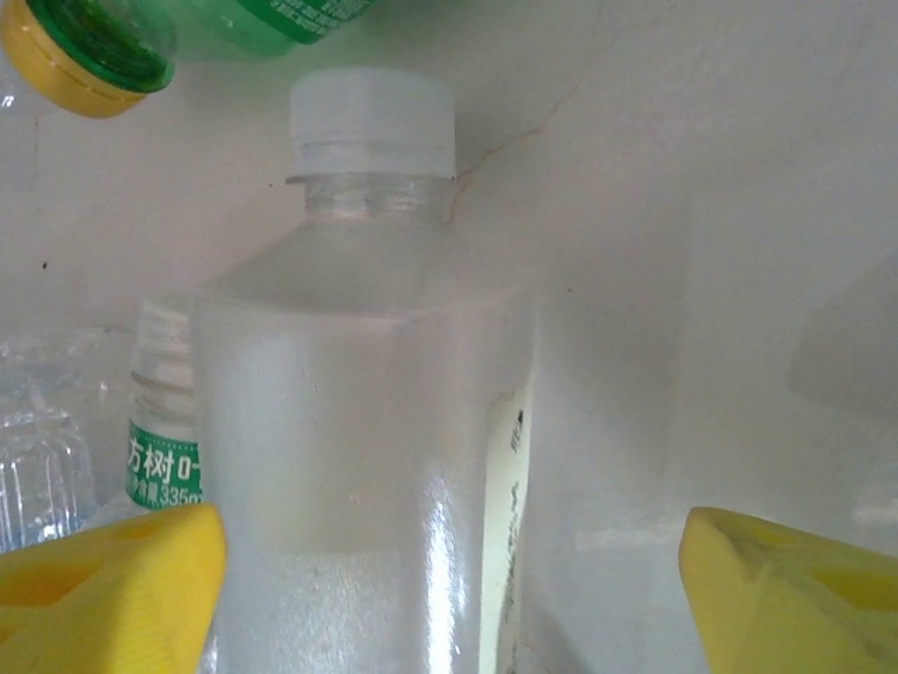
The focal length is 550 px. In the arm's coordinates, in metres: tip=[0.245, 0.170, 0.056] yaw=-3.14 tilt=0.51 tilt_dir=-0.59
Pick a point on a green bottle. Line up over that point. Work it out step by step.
Green bottle: pixel (94, 55)
Spot straight below the gripper: (529, 447)
Offset right in the picture ≈ -0.087 m
Offset up in the picture ≈ 0.087 m
Picture right, in the arm's axes = (cos(yaw), sin(yaw)) = (cos(-3.14), sin(-3.14)) = (-1.000, -0.002)
Picture up, in the arm's axes = (-sin(yaw), cos(yaw)) = (0.002, -1.000)
Move = offset right × picture right + offset up × picture up = -0.087 × (-1.000, -0.002) + 0.087 × (0.002, -1.000) = (0.087, -0.087) m
Goal = tip + move = (0.245, 0.170) + (0.087, -0.087) = (0.332, 0.083) m
Distance to move = √(0.087² + (-0.087)²) = 0.123 m
Lined up before moving (within 0.02 m)? 0.123 ≥ 0.02, so no
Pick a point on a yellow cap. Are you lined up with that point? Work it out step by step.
Yellow cap: pixel (45, 66)
Spot straight below the gripper: (529, 447)
Offset right in the picture ≈ -0.097 m
Offset up in the picture ≈ 0.085 m
Picture right, in the arm's axes = (cos(yaw), sin(yaw)) = (cos(-3.14), sin(-3.14)) = (-1.000, -0.002)
Picture up, in the arm's axes = (-sin(yaw), cos(yaw)) = (0.002, -1.000)
Move = offset right × picture right + offset up × picture up = -0.097 × (-1.000, -0.002) + 0.085 × (0.002, -1.000) = (0.097, -0.085) m
Goal = tip + move = (0.245, 0.170) + (0.097, -0.085) = (0.342, 0.085) m
Distance to move = √(0.097² + (-0.085)²) = 0.129 m
Lined up (within 0.02 m)? 0.129 ≥ 0.02, so no
